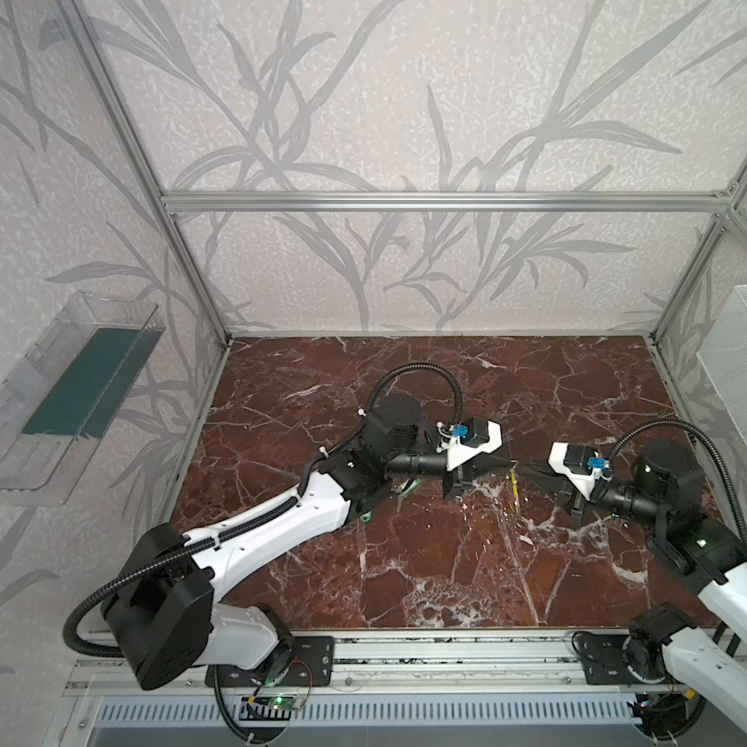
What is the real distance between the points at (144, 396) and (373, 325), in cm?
57.3
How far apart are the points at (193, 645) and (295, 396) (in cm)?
70.3
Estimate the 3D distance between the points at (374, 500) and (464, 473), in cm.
12.5
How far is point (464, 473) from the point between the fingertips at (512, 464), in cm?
9.4
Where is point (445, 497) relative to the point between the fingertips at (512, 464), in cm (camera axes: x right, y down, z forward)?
-10.0, 4.3, -2.3
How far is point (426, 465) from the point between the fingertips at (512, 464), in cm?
13.5
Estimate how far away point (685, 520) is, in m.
0.574
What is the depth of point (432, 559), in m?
0.869
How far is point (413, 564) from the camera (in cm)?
85.9
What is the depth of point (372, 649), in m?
0.779
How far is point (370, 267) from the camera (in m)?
1.118
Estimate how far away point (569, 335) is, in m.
1.269
